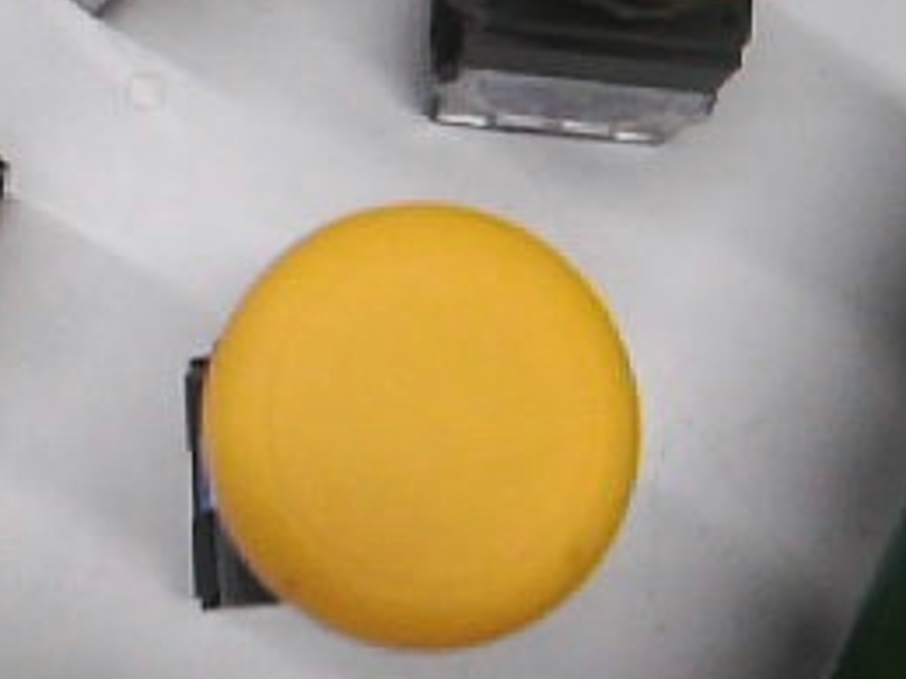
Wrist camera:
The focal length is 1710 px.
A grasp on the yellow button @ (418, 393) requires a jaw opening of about 38 mm.
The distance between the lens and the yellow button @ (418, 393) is 147 mm.
